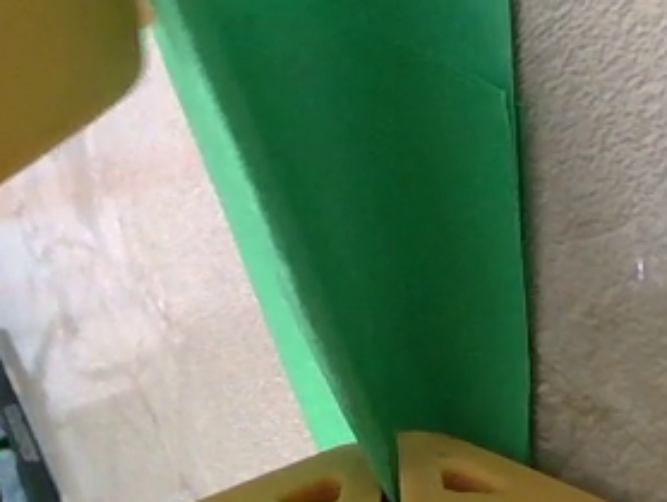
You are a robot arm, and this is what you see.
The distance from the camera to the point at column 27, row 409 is 0.453 m.
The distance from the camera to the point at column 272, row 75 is 0.074 m.
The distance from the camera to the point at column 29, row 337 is 0.384 m.
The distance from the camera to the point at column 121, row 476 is 0.281 m.
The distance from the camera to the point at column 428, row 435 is 0.090 m.
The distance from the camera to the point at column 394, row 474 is 0.085 m.
